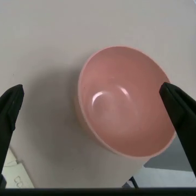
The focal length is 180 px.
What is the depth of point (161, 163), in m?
0.89
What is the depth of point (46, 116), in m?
0.27
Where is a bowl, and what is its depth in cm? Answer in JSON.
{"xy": [125, 120], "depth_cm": 29.2}
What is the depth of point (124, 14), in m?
0.38
